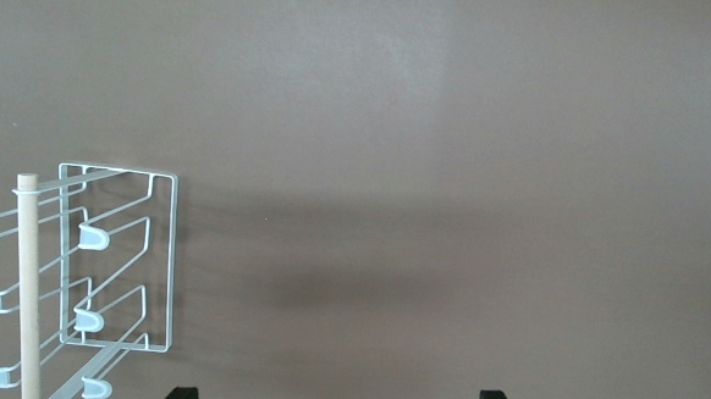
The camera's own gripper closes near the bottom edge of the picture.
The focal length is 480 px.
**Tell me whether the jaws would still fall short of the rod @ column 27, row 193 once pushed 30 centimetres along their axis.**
No

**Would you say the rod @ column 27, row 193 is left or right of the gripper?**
Left

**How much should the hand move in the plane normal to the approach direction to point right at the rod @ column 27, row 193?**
Left by 27.0 centimetres, up by 6.3 centimetres

